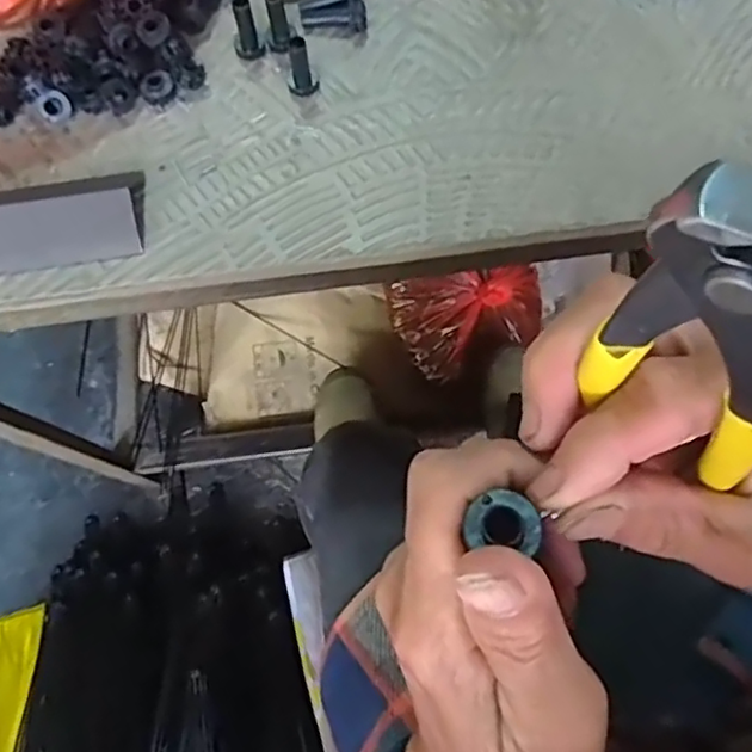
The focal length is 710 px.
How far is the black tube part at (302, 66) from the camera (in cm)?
38.8
